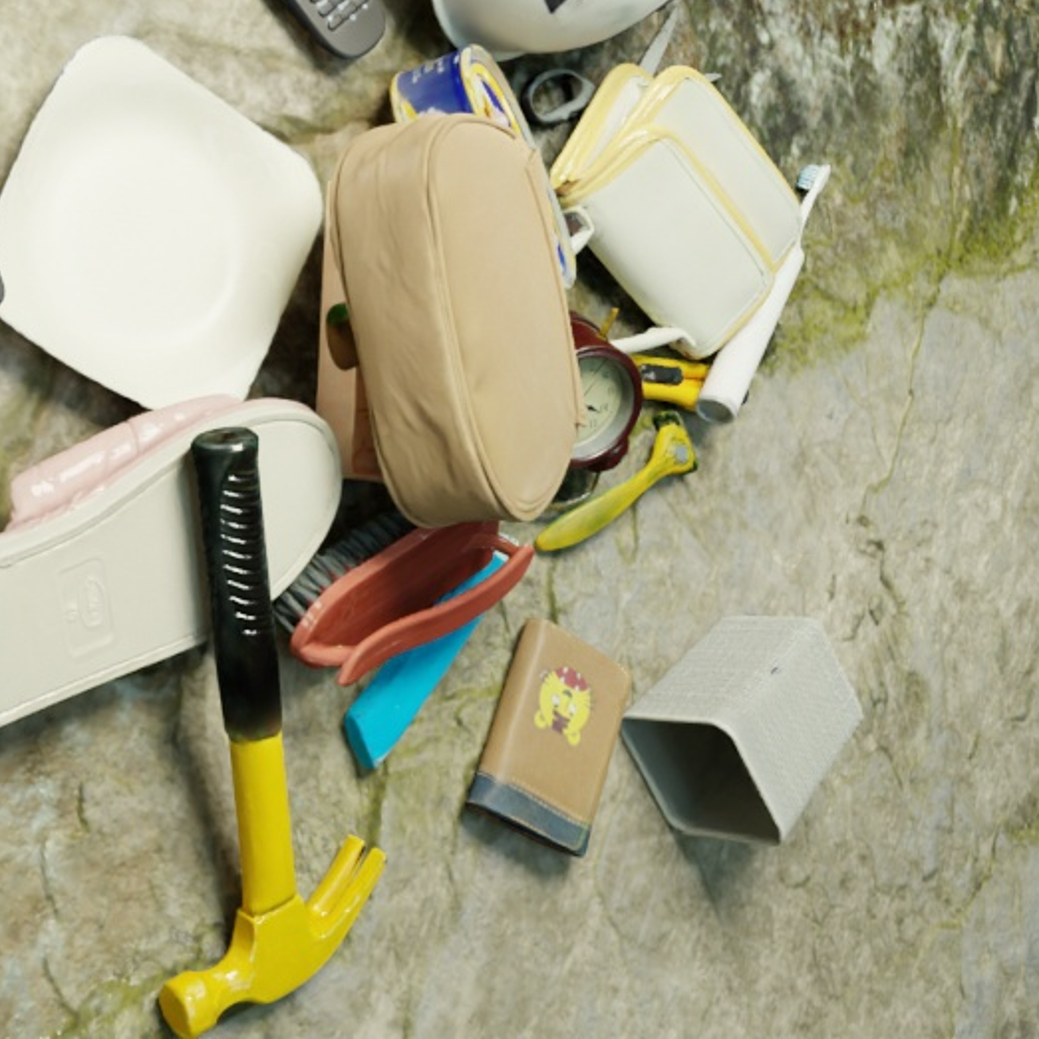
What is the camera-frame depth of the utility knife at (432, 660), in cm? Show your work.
Edges: (507, 554), (354, 759)
True size across the view ≈ 14.1 cm
Size in pixels = √((507 - 354)² + (759 - 554)²) = 256 px
Focal length ≈ 1820 px
Distance from the camera = focal length · true size / size in pixels = 1820 · 14.1 / 256 = 100.2 cm
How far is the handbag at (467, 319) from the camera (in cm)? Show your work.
Edges: (428, 116), (462, 523)
True size across the view ≈ 20.6 cm
Size in pixels = √((462 - 428)² + (523 - 116)²) = 408 px
Distance from the camera = focal length · true size / size in pixels = 1820 · 20.6 / 408 = 91.9 cm
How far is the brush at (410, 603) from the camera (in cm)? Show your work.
Edges: (298, 659), (507, 539)
True size across the view ≈ 12.7 cm
Size in pixels = √((507 - 298)² + (659 - 539)²) = 241 px
Distance from the camera = focal length · true size / size in pixels = 1820 · 12.7 / 241 = 95.9 cm
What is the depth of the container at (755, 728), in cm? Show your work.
Edges: (622, 721), (860, 719)
True size across the view ≈ 14.3 cm
Size in pixels = √((860 - 622)² + (721 - 719)²) = 238 px
Distance from the camera = focal length · true size / size in pixels = 1820 · 14.3 / 238 = 109.4 cm
